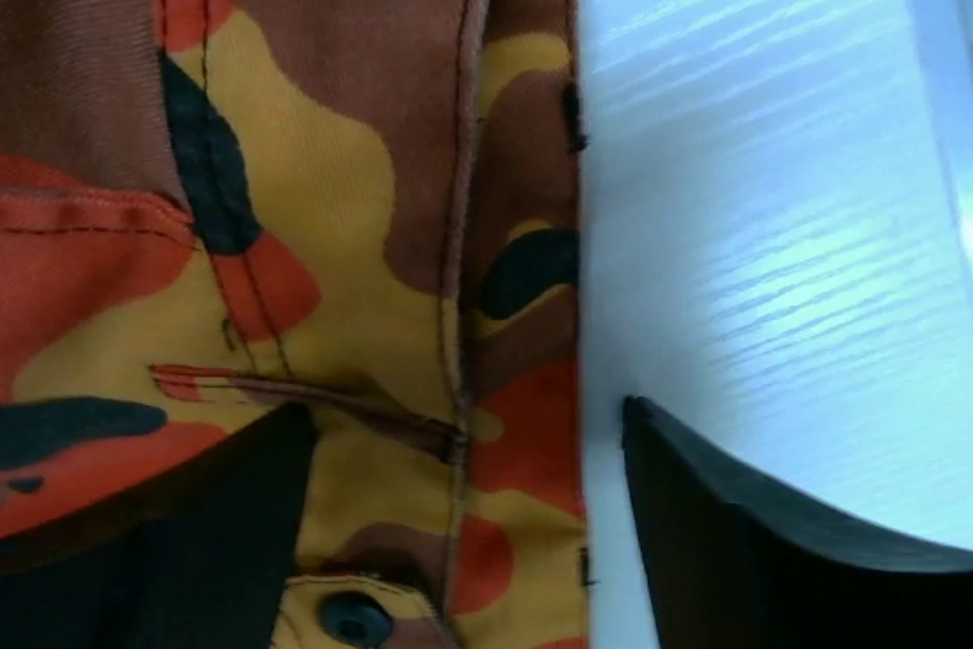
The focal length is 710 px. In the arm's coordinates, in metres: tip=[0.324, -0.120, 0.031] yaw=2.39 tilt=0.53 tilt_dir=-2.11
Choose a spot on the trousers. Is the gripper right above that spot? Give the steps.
Trousers: at (329, 196)
Spot straight below the gripper: (466, 415)
Error right in the image ≈ -0.019 m
Error up in the image ≈ 0.049 m
Image right, in the arm's axes = (cos(yaw), sin(yaw)) = (cos(2.39), sin(2.39)) = (-0.731, 0.683)
Image up, in the arm's axes = (-sin(yaw), cos(yaw)) = (-0.683, -0.731)
Move = error right × image right + error up × image up = -0.019 × (-0.731, 0.683) + 0.049 × (-0.683, -0.731) = (-0.020, -0.049) m
New position = tip + move = (0.324, -0.120) + (-0.020, -0.049) = (0.304, -0.169) m
Length of the move = √((-0.020)² + (-0.049)²) = 0.053 m
Lined up (within 0.02 m)? 0.053 ≥ 0.02, so no
